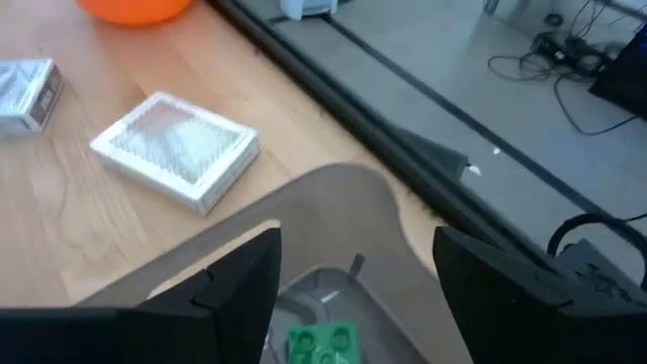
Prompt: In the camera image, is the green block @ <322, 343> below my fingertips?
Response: Yep.

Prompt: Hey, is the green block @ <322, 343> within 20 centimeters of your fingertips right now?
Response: Yep.

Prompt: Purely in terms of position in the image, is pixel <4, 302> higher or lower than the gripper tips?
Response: Lower.

